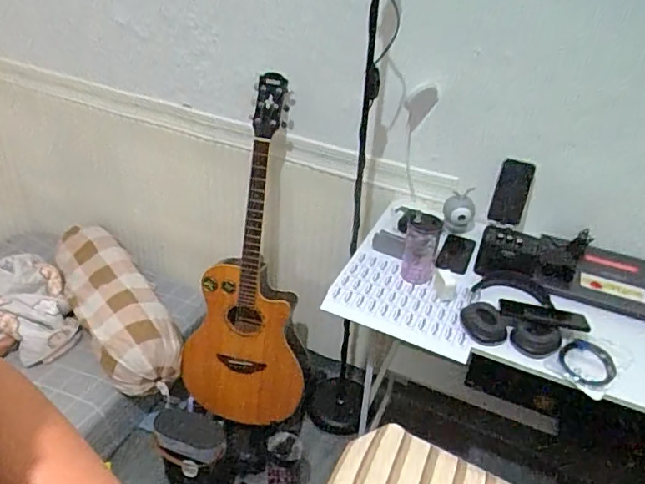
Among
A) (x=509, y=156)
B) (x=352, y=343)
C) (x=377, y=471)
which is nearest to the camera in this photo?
(x=377, y=471)

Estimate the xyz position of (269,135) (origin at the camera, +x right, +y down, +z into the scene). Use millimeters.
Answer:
(-136, -272, 1354)

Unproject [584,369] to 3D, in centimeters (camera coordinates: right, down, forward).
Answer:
(48.2, 23.4, 97.6)

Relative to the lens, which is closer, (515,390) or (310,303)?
(515,390)

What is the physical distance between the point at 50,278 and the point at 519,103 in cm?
158.5

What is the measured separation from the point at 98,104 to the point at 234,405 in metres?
1.05

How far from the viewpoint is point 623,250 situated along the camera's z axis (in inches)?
49.47

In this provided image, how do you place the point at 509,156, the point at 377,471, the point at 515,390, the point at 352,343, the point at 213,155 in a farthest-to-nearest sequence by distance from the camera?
the point at 352,343, the point at 213,155, the point at 515,390, the point at 509,156, the point at 377,471

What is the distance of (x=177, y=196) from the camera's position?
5.863 ft

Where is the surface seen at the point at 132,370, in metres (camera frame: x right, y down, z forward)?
(-0.534, 0.362, 1.490)

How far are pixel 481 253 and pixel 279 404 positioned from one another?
2.537 feet

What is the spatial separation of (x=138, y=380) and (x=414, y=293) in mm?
848

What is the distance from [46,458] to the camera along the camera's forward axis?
0.33 metres

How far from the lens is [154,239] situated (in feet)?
6.52

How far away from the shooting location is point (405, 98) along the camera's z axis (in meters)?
1.30

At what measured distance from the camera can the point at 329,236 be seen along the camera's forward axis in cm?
168.7

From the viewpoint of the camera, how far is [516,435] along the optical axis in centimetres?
155.0

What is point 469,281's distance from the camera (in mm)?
1141

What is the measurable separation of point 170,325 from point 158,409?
0.28 m

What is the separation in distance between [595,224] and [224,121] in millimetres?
1029

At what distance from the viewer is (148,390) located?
1497mm

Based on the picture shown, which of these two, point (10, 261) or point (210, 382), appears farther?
point (10, 261)

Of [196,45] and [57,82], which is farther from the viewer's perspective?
[57,82]
